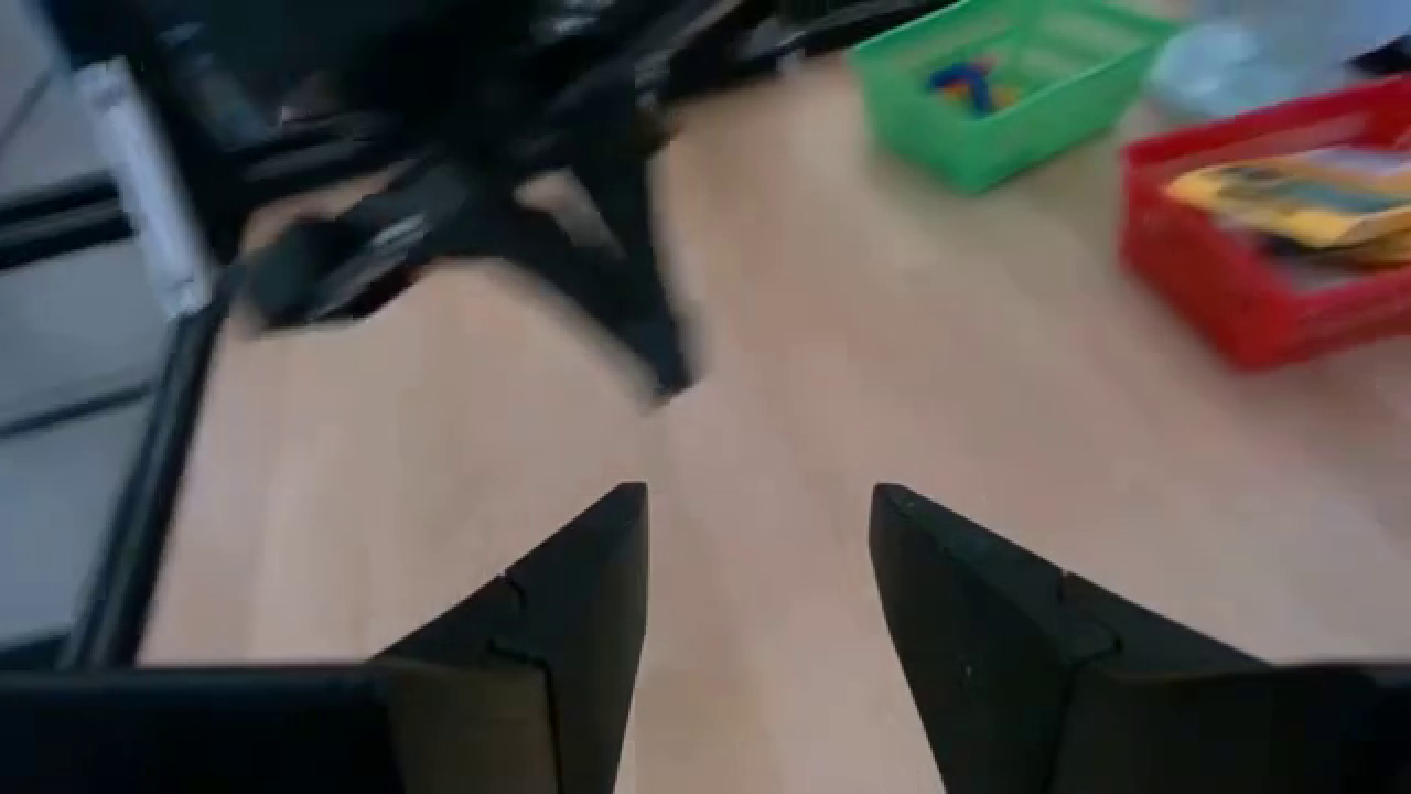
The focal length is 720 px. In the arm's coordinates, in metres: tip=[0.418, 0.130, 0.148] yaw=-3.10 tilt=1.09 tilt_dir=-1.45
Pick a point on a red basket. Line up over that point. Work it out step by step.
Red basket: at (1271, 323)
Spot straight below the gripper: (815, 779)
Gap right in the image ≈ 0.195 m
Gap up in the image ≈ 0.147 m
Image right, in the arm's axes = (cos(yaw), sin(yaw)) = (cos(-3.10), sin(-3.10)) = (-0.999, -0.042)
Image up, in the arm's axes = (-sin(yaw), cos(yaw)) = (0.042, -0.999)
Move = gap right · image right + gap up · image up = 0.195 · (-0.999, -0.042) + 0.147 · (0.042, -0.999) = (-0.189, -0.155) m
Goal = tip + move = (0.418, 0.130) + (-0.189, -0.155) = (0.229, -0.025) m
Length of the move = √((-0.189)² + (-0.155)²) = 0.244 m
Lined up to begin with (within 0.02 m)? 0.244 ≥ 0.02, so no
